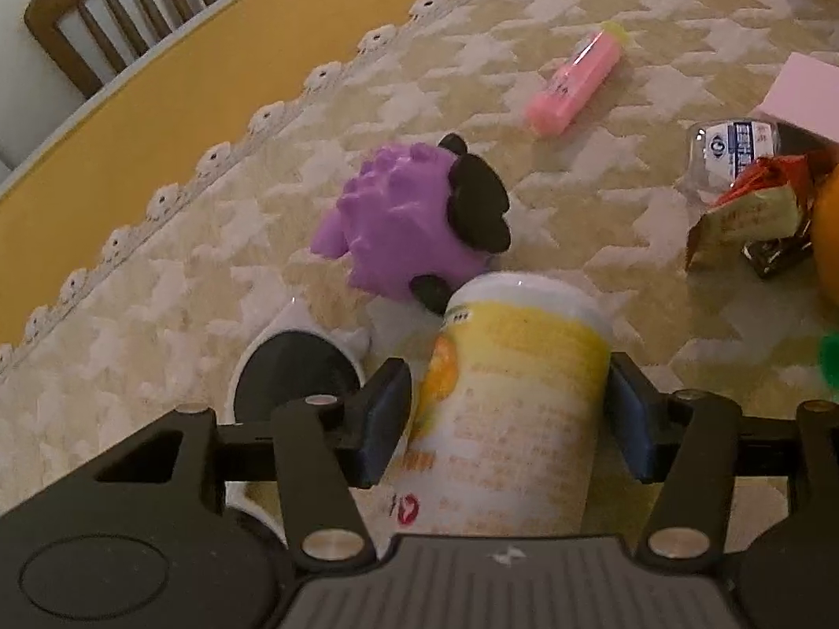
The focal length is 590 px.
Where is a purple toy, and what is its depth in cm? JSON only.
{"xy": [404, 226], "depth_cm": 16.3}
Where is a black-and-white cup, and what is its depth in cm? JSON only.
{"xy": [301, 375], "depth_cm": 16.5}
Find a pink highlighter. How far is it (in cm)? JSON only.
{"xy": [577, 80], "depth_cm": 22.0}
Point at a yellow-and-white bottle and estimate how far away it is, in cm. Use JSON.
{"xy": [514, 391], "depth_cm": 11.8}
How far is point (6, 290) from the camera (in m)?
0.260
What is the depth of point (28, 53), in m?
0.728
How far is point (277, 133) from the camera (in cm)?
26.6
